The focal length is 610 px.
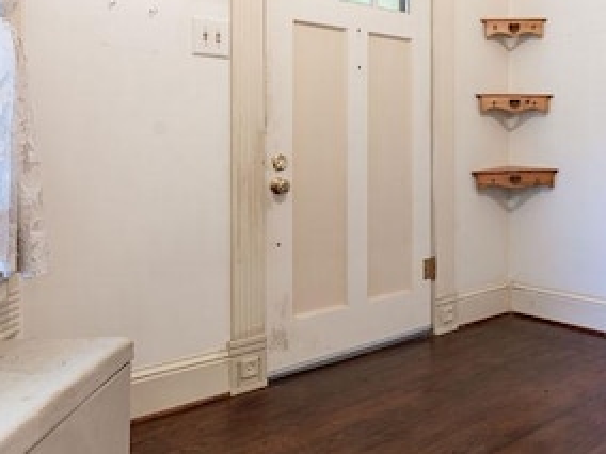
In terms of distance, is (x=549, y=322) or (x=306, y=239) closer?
(x=306, y=239)

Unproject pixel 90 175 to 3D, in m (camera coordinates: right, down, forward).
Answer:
(-0.64, -0.18, 2.11)

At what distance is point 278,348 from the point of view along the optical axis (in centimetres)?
254

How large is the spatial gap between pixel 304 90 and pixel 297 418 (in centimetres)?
123

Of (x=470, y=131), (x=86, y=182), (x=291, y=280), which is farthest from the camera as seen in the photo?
(x=470, y=131)

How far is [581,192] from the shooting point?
9.30 feet

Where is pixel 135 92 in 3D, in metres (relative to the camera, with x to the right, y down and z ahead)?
(-0.53, -0.46, 2.15)

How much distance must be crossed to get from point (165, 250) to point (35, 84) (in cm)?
67

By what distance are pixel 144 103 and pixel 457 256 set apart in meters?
1.66

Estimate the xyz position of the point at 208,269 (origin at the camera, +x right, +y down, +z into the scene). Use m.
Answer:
(-0.31, 0.14, 2.36)

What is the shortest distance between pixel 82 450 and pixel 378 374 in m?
1.24

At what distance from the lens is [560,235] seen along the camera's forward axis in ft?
9.71

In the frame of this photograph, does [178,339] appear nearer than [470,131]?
Yes

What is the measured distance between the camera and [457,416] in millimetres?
2096

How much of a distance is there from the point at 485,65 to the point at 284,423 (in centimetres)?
199

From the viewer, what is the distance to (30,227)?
5.83 feet

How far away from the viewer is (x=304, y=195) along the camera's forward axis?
2.54 meters

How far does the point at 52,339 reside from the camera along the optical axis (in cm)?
185

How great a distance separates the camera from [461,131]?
2965mm

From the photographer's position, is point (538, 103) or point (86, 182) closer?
point (86, 182)

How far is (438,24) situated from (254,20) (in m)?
0.98

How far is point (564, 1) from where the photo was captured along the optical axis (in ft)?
9.14

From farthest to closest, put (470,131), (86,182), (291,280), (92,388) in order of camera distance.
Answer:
1. (470,131)
2. (291,280)
3. (86,182)
4. (92,388)
